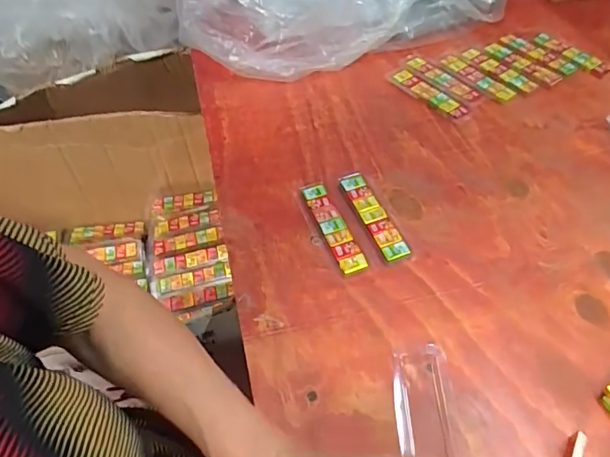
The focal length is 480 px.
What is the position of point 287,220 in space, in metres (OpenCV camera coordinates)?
(-0.018, -0.009, 0.511)

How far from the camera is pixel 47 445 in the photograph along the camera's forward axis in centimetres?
25.1

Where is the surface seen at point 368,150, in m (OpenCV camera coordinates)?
(0.078, -0.095, 0.582)

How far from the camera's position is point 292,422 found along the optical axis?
37.5 centimetres

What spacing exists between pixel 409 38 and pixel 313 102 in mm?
198

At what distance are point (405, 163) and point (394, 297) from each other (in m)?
0.19

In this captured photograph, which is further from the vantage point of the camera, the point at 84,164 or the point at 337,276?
the point at 84,164

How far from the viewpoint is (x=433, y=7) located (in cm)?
71.0

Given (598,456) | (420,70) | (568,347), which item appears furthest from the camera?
(420,70)

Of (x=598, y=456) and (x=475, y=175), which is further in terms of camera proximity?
(x=475, y=175)

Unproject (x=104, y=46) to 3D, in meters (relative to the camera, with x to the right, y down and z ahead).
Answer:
(-0.554, -0.505, 1.365)

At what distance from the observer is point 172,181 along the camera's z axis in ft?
2.80

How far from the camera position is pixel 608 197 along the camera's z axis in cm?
51.3

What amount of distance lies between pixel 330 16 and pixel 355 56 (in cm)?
7.4

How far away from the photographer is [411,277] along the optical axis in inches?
17.88

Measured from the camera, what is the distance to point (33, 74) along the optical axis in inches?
54.95

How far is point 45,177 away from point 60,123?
13.7cm

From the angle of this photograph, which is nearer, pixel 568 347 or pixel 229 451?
pixel 229 451

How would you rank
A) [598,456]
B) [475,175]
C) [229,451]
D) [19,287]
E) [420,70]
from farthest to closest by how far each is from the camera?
[420,70], [475,175], [598,456], [229,451], [19,287]

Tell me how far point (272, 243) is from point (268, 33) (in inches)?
14.07

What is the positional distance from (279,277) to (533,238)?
0.26 meters

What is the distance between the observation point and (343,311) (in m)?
0.44

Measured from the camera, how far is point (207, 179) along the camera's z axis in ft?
2.79
